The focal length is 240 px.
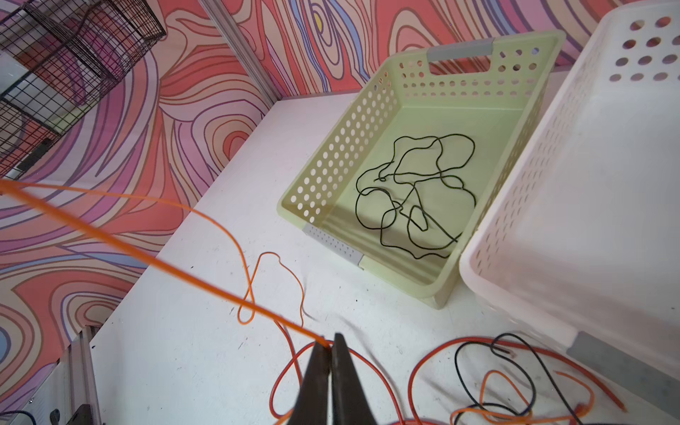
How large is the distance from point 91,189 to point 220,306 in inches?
16.02

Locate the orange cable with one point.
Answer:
(154, 262)

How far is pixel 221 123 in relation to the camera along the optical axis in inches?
26.46

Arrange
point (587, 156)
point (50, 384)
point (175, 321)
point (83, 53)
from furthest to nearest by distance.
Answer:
point (50, 384) → point (83, 53) → point (175, 321) → point (587, 156)

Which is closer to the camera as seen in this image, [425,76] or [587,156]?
[587,156]

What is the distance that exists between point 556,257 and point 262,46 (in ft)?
2.369

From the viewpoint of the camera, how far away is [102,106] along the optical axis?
49.7 cm

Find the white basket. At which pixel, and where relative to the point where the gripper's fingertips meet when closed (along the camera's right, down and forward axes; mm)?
(589,184), offset (252, -75, 133)

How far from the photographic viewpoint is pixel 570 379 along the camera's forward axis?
0.566 ft

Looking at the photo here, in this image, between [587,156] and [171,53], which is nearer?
[587,156]

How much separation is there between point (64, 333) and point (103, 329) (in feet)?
0.353

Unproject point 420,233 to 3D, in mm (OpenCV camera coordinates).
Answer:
(111, 24, 280)

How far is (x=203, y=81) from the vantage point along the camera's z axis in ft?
2.032

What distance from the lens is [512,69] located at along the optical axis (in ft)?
0.920

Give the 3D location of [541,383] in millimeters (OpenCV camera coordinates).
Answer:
(161, 120, 178)

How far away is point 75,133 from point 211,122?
10.56 inches

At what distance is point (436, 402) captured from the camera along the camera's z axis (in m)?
0.199

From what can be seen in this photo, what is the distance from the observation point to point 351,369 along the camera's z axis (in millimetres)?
73

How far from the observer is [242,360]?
0.308m
